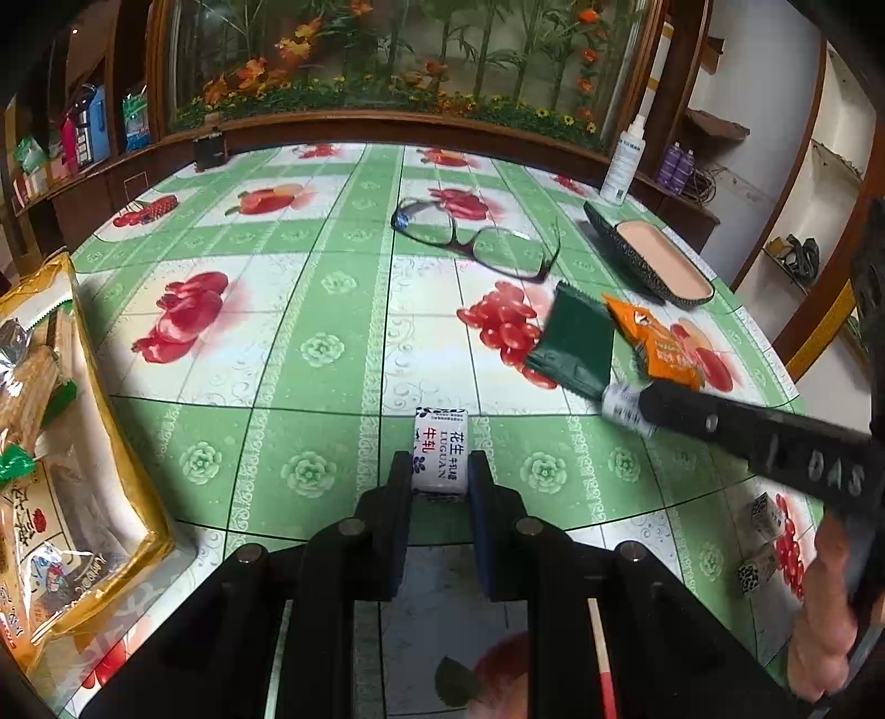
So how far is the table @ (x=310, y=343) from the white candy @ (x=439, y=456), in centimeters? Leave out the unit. 9.8
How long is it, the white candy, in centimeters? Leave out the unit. 3.2
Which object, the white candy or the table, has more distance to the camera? table
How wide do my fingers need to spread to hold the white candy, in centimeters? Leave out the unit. 2.0
